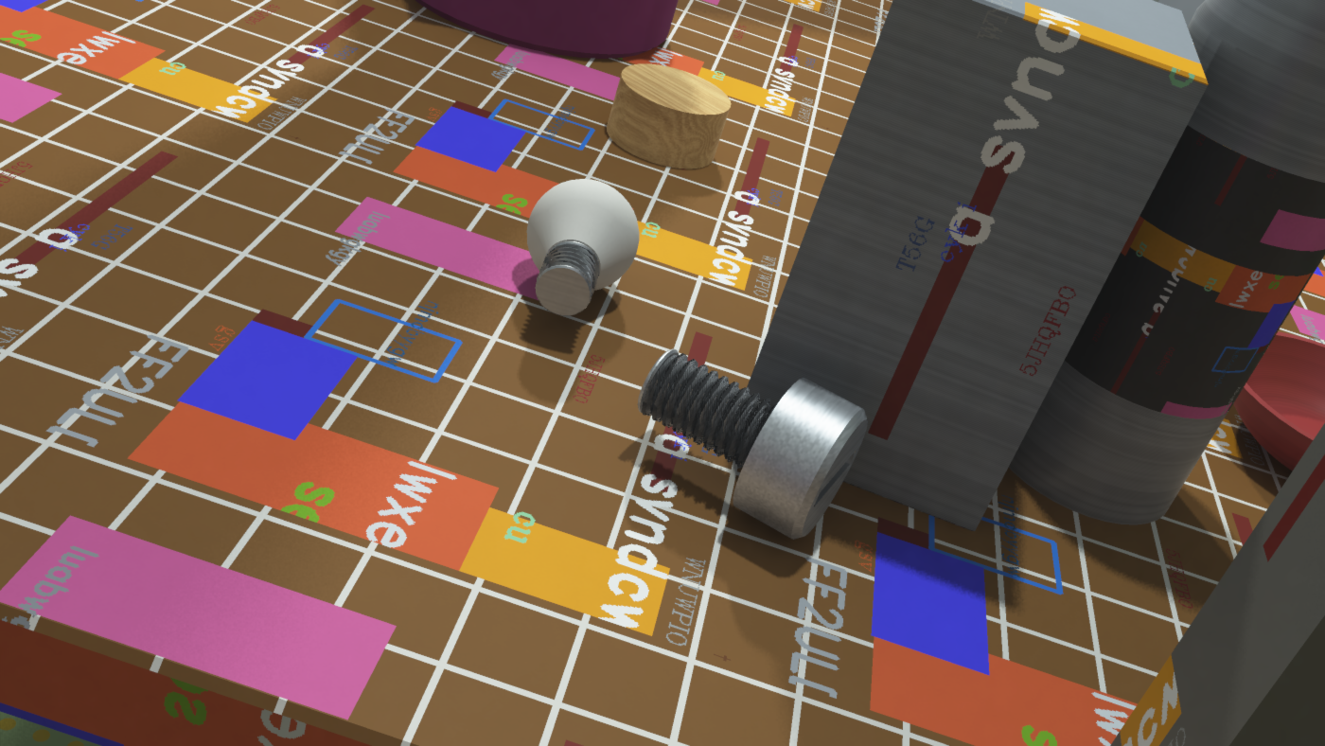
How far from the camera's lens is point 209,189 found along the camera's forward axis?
417 mm

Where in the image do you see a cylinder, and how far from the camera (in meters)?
(667, 115), 0.517 meters

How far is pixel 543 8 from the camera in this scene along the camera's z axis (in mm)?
578

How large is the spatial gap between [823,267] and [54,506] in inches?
7.50

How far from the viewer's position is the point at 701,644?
31.1cm

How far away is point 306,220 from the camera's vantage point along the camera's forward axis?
0.418m

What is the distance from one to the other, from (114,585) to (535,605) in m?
0.088

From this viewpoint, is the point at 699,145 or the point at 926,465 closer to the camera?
the point at 926,465

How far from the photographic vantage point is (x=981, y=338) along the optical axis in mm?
350

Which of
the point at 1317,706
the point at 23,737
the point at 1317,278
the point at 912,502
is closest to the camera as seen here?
the point at 1317,706

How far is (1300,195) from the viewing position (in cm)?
34.5

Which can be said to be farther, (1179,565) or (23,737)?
(23,737)

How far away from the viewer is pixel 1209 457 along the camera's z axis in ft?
1.488

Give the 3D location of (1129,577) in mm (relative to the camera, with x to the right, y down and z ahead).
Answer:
(131, 58, 381)

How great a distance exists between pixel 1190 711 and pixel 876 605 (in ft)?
0.290

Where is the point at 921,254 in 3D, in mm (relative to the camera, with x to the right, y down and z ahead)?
(65, -30, 343)

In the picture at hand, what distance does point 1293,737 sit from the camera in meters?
0.243

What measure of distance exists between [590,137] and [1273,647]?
34.8 cm

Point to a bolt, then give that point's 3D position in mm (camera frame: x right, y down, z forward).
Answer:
(771,440), at (27, 17, 333)
